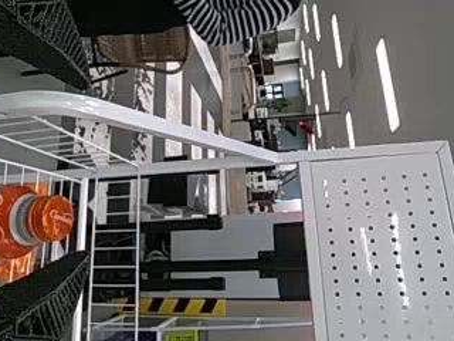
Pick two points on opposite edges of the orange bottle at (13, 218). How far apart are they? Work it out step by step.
Physical size ≈ 5.9 cm
Opposite edges: (13, 186), (15, 257)
Size in pixels = sqrt((15 - 13)^2 + (257 - 186)^2) = 71 px
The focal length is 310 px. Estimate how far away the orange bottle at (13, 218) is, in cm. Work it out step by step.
Distance = focal length * physical size / size in pixels = 310 * 5.9 / 71 = 25.8 cm
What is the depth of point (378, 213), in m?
0.40
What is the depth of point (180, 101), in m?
4.04
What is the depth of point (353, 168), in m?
0.41
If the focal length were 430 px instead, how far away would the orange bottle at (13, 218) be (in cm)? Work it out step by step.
Distance = focal length * physical size / size in pixels = 430 * 5.9 / 71 = 35.7 cm
